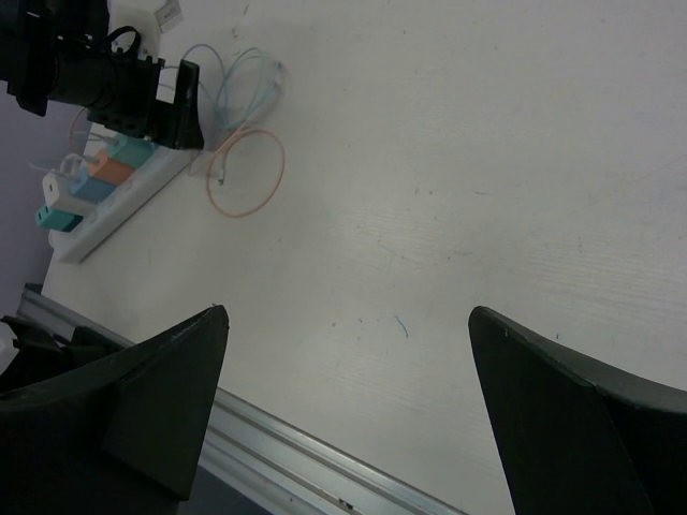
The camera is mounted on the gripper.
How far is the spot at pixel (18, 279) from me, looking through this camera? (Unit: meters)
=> Its depth is about 0.724 meters.
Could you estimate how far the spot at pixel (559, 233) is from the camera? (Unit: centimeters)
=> Its depth is about 35.2 centimeters.
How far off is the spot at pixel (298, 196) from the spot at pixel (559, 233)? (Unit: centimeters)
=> It's about 27.8 centimeters.
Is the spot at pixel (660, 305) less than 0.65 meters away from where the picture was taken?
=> Yes
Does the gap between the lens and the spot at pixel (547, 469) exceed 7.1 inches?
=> No
